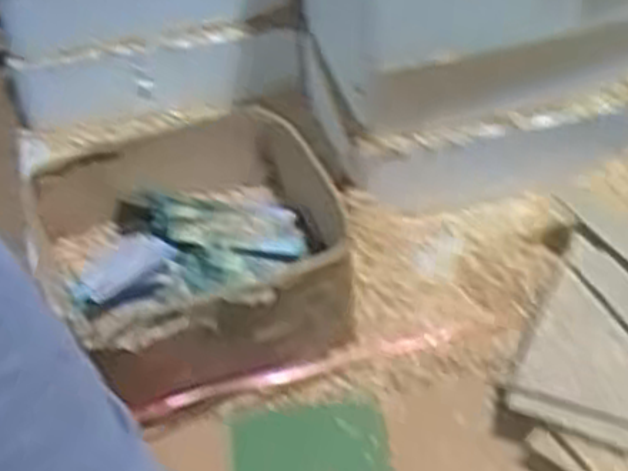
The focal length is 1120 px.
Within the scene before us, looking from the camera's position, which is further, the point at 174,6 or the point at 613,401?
the point at 174,6

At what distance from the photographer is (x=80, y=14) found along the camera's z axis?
96.2cm

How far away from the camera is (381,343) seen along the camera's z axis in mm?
741

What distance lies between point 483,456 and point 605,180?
26.2 cm

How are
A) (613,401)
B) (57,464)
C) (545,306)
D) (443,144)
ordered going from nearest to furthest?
(57,464) → (613,401) → (545,306) → (443,144)

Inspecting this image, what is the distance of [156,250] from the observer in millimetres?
737

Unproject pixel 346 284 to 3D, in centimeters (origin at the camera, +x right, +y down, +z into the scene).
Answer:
(2.0, 3.1, 69.2)

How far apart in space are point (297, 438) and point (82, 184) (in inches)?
9.07

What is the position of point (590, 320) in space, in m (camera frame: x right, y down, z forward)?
(0.179, 0.055, 0.713)

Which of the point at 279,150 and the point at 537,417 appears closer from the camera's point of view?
the point at 537,417

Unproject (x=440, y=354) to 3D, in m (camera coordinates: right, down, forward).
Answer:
(0.085, 0.080, 0.744)

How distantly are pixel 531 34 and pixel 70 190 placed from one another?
0.342m

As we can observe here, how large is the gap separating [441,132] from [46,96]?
0.373 m

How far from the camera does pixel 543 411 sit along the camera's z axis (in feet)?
2.202

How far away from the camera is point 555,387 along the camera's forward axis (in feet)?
2.212

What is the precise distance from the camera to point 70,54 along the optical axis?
951 millimetres

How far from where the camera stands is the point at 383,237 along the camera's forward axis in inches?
34.24

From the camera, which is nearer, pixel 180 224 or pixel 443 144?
pixel 180 224

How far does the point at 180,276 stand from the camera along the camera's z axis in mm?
720

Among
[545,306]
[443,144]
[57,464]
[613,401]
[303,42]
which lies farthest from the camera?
[303,42]

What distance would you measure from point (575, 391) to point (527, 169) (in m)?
0.242

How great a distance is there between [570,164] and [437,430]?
0.272 m

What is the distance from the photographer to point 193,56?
975mm
